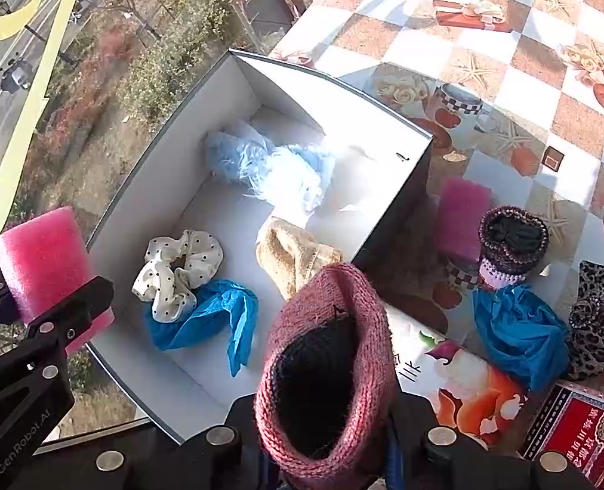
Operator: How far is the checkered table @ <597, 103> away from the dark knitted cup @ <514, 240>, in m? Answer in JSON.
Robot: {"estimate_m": 0.244}
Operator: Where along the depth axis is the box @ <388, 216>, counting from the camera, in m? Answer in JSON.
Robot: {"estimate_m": 0.247}
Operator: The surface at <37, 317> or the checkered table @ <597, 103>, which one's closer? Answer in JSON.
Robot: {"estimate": "surface at <37, 317>"}
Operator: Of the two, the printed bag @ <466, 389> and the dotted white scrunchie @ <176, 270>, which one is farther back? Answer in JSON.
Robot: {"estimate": "dotted white scrunchie"}
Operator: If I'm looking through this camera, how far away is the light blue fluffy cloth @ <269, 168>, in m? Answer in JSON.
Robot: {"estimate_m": 0.322}
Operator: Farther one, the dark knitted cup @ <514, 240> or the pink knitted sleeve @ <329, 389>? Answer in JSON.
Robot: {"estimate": "dark knitted cup"}
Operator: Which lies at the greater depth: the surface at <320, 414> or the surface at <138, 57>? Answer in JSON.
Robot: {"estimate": "surface at <138, 57>"}
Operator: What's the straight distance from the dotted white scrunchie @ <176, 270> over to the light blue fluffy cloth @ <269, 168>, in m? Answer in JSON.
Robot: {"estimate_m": 0.127}
